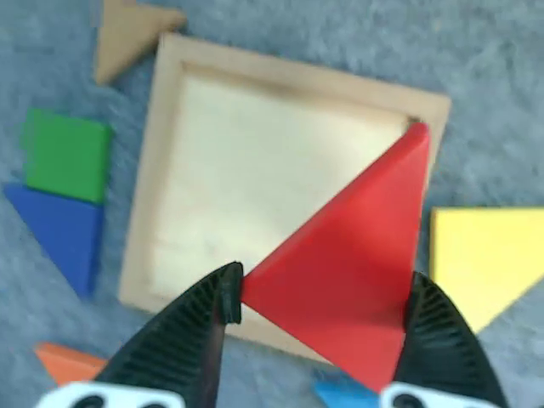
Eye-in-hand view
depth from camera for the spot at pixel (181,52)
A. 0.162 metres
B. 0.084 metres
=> A. 0.162 metres
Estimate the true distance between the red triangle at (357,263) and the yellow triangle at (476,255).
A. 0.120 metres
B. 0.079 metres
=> B. 0.079 metres
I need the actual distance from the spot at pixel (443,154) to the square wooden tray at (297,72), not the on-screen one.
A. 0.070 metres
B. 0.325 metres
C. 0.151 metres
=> A. 0.070 metres
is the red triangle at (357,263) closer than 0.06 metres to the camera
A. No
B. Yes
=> A. No
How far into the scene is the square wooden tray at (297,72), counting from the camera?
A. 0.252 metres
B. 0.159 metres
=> B. 0.159 metres
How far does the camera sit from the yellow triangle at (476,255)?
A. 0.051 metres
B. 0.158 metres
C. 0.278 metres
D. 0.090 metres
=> B. 0.158 metres
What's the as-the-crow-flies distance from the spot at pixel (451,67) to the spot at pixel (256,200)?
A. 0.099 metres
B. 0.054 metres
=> A. 0.099 metres
